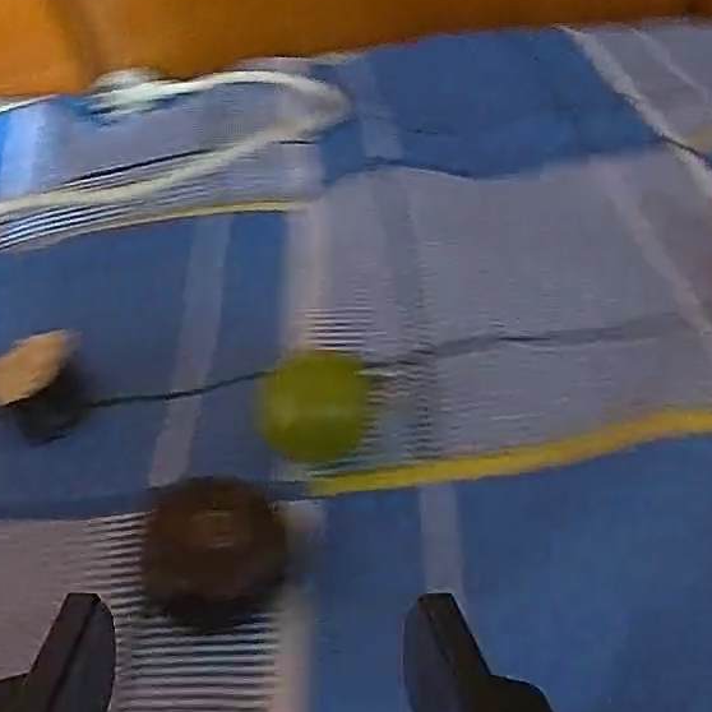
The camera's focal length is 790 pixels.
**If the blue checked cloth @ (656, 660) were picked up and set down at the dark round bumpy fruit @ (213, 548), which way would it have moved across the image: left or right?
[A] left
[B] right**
[A]

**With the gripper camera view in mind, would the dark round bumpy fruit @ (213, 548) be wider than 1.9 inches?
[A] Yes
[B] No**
[B]

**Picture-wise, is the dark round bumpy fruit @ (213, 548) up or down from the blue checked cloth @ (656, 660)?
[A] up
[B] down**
[A]

